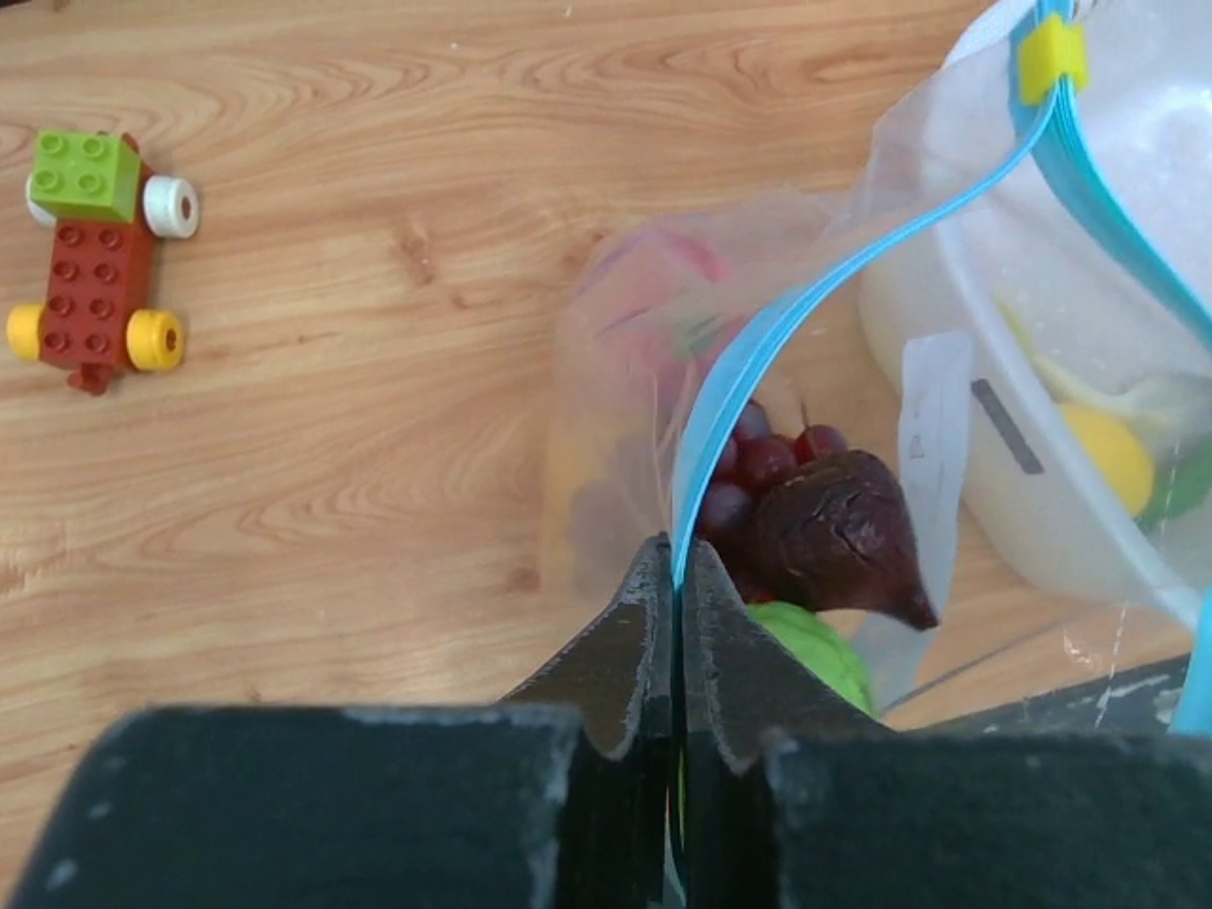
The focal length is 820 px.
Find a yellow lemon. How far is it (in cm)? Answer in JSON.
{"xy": [1110, 444], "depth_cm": 41.7}
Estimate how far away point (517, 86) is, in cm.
42.6
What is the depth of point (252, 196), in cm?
39.7
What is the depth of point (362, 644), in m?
0.38
